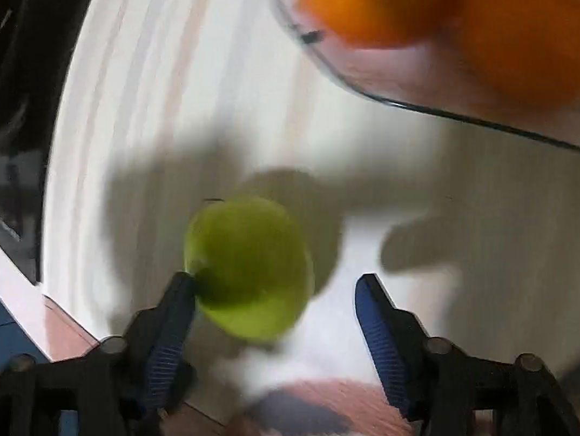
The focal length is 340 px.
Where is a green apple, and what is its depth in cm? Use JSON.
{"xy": [245, 250], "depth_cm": 12.0}
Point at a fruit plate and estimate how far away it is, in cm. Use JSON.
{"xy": [425, 86], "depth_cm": 12.3}
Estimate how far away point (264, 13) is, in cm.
16.6
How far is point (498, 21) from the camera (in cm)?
7.2
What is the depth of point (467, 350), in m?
0.12
